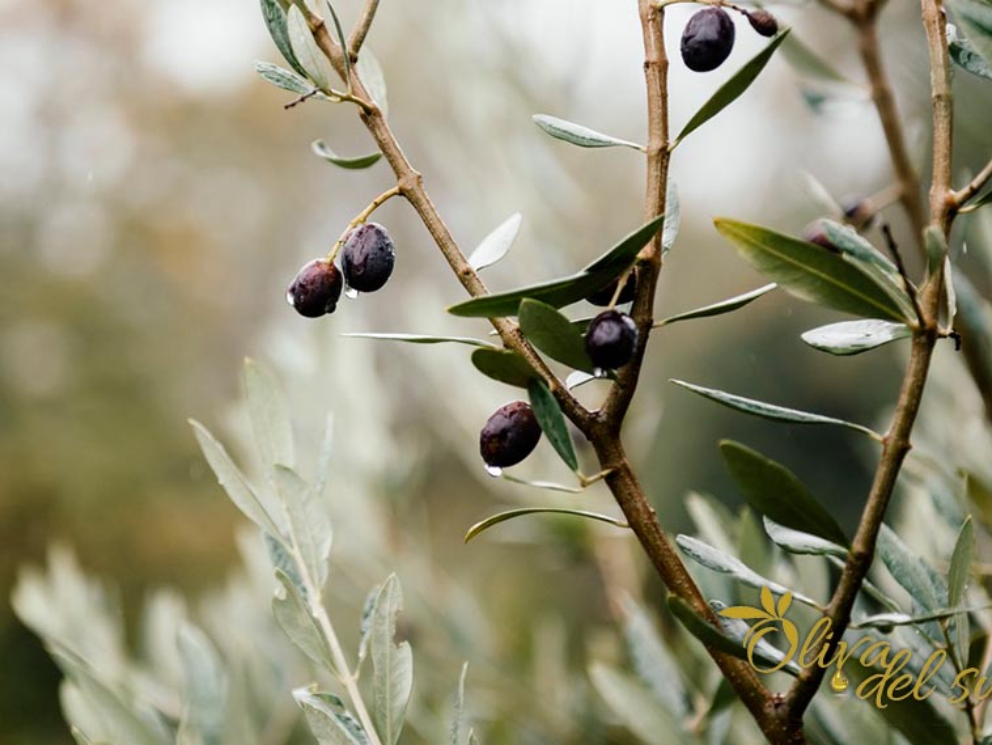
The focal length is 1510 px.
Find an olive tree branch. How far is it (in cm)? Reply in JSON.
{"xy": [435, 220], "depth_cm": 40.2}
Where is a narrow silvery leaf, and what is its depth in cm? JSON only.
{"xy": [771, 410], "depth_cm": 42.7}
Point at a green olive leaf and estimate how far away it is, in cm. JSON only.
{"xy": [566, 284], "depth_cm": 39.0}
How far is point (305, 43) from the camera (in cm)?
41.9
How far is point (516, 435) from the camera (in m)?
0.42
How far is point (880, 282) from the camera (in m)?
0.40
